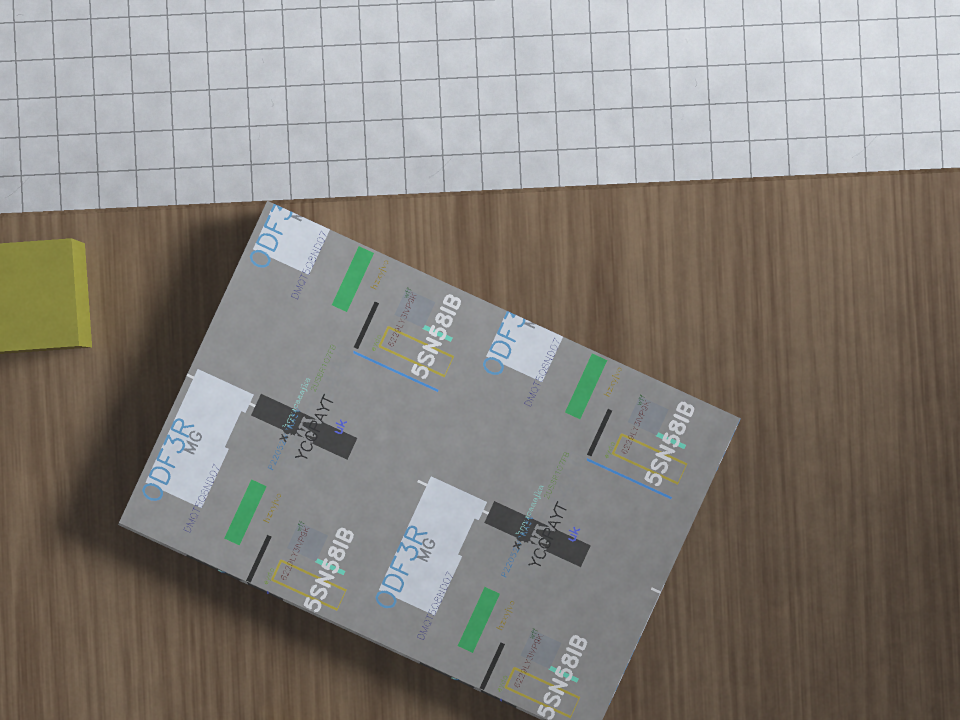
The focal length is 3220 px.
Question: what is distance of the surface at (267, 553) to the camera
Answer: about 1.26 m

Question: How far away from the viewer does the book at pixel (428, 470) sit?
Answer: about 1.26 m

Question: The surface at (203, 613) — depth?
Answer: about 1.29 m

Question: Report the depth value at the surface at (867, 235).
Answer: about 1.29 m

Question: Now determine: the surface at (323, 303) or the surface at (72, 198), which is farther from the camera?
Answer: the surface at (72, 198)

